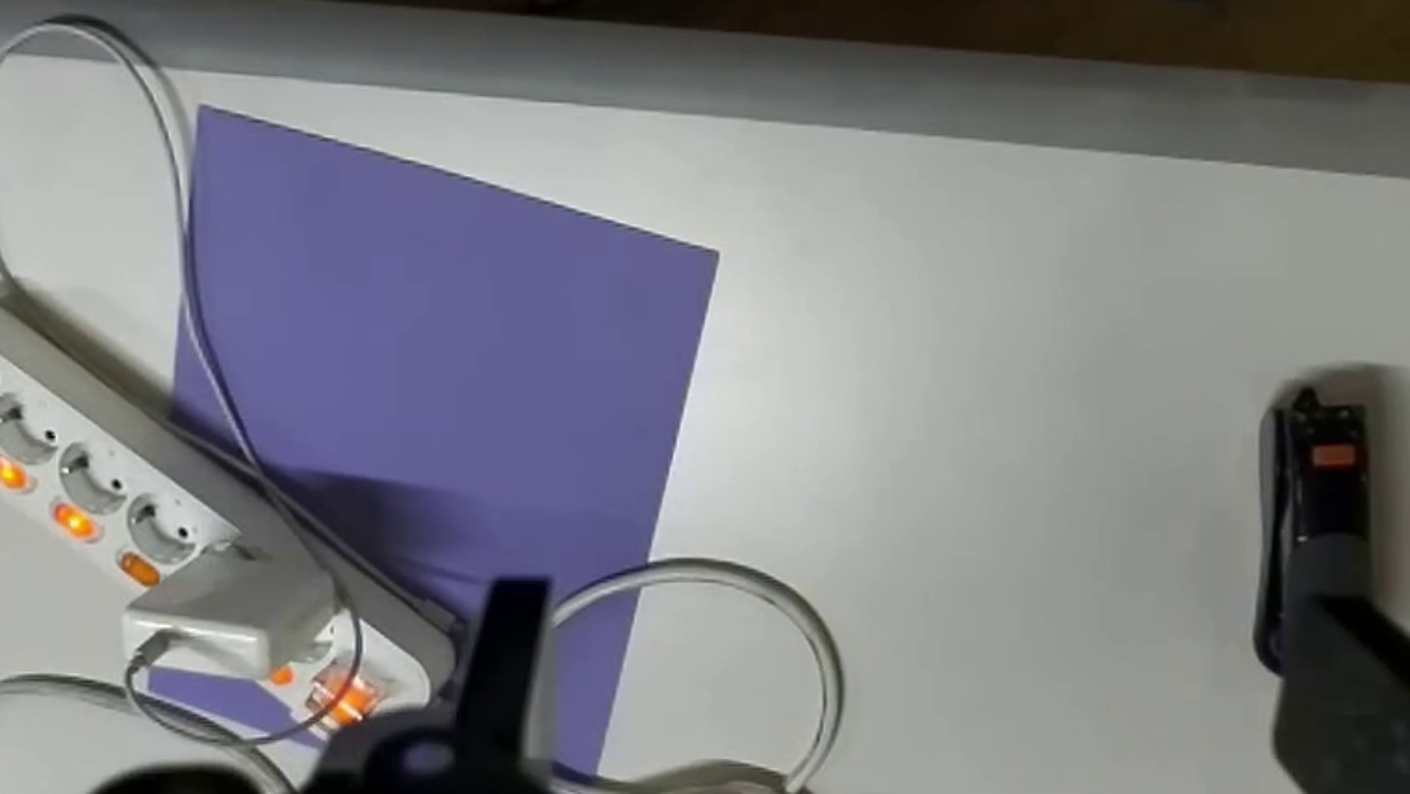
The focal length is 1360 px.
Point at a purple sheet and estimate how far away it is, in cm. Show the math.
Location: (453, 325)
Opposite edges: (208, 328), (669, 454)
Span in the image = √((669 - 208)² + (454 - 328)²) = 478 px
Physical span ≈ 24.1 cm
Depth = focal length × physical span / span in the image = 1360 × 24.1 / 478 = 68.6 cm
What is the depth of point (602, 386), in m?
0.643
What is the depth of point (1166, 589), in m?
0.615
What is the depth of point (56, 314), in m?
0.699
